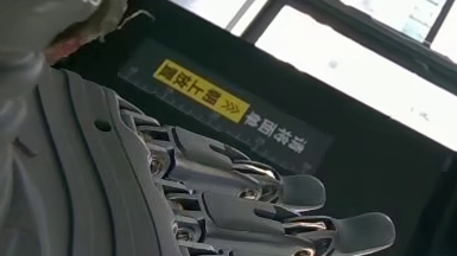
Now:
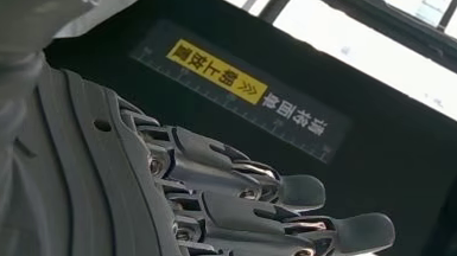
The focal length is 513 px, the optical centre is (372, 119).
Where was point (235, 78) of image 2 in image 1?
[218, 97]
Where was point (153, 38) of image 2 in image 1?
[139, 58]
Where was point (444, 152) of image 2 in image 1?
[421, 169]
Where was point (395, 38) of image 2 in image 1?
[382, 53]
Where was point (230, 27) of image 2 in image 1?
[214, 47]
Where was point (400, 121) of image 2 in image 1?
[379, 139]
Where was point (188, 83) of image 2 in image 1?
[172, 102]
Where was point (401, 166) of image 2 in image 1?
[379, 183]
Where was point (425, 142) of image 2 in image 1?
[402, 160]
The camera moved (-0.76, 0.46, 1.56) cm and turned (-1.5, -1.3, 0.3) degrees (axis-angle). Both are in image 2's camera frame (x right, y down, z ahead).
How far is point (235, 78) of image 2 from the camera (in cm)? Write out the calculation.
Same point in image 1: (218, 97)
Lens distortion: small
With the camera's turn undone = (218, 97) rotated by (1.5, 1.3, -0.3) degrees = (230, 84)
Disparity in y = 84 - 78 = 6 px, too small to triangulate
Depth ≈ 43.8 cm
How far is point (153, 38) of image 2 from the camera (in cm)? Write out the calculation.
Same point in image 1: (139, 58)
Lens distortion: small
With the camera's turn undone = (139, 58) rotated by (1.5, 1.3, -0.3) degrees = (152, 46)
Disparity in y = 46 - 38 = 8 px, too small to triangulate
Depth ≈ 43.7 cm
